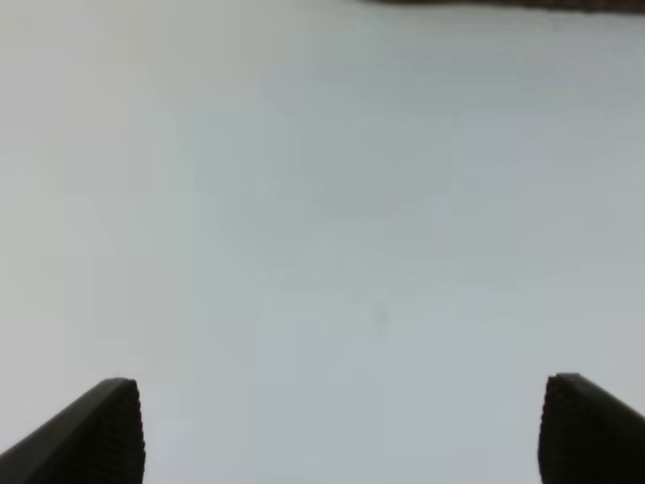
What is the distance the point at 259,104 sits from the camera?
14.39 inches

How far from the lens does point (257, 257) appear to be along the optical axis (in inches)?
14.84

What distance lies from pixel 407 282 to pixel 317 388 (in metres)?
0.088

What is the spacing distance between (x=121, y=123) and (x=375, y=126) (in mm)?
153

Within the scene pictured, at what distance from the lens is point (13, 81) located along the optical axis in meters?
0.370

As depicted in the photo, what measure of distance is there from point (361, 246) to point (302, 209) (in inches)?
1.67

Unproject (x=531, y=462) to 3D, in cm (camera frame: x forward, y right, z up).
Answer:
(38.7, 12.8, -13.6)

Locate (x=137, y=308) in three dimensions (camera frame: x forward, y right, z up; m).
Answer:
(0.384, -0.119, -0.039)

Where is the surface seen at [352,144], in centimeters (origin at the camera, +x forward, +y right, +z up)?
(36.6, 1.5, 6.1)

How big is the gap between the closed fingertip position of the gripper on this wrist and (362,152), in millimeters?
258

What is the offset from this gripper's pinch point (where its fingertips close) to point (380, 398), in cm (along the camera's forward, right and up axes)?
(26.1, 3.0, -6.6)

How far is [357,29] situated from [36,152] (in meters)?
0.207

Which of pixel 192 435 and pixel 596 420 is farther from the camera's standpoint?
pixel 192 435

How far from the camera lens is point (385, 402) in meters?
0.385

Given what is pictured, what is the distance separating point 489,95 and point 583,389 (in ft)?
0.915

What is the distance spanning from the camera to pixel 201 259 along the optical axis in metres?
0.379

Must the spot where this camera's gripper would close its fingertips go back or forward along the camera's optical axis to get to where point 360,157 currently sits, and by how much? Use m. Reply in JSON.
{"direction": "forward", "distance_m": 0.243}

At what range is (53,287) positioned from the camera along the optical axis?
1.261 ft

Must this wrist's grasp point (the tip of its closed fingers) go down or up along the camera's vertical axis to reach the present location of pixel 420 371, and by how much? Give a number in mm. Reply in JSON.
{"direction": "down", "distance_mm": 48}

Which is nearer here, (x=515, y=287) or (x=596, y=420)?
(x=596, y=420)

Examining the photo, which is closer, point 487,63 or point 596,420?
point 596,420

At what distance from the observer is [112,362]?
388mm

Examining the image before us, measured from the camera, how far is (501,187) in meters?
0.366

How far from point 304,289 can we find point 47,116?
0.187m

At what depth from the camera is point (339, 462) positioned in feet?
1.283
